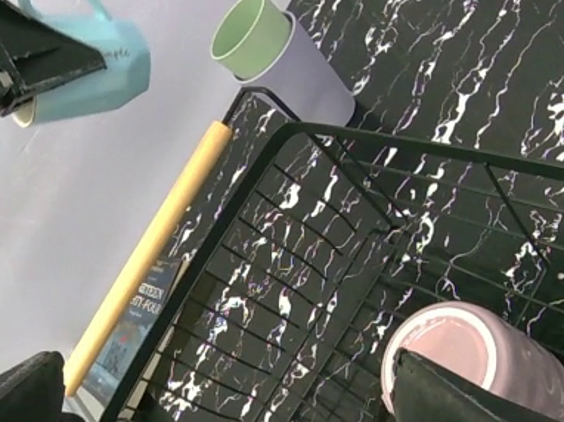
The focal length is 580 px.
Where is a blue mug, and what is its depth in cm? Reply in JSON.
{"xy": [101, 90], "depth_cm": 45.6}
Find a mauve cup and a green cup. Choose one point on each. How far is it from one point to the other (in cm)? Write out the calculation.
Mauve cup: pixel (455, 334), depth ≈ 33.4 cm
Green cup: pixel (251, 34), depth ≈ 55.0 cm
Offset across the image ≈ 29.0 cm
Depth offset = 55.0 - 33.4 = 21.6 cm
Total distance = √(offset across the image² + depth offset²) = √(29.0² + 21.6²) = 36.2 cm
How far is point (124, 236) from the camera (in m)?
0.876
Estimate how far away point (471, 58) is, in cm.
55.9
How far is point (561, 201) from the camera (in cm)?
43.6
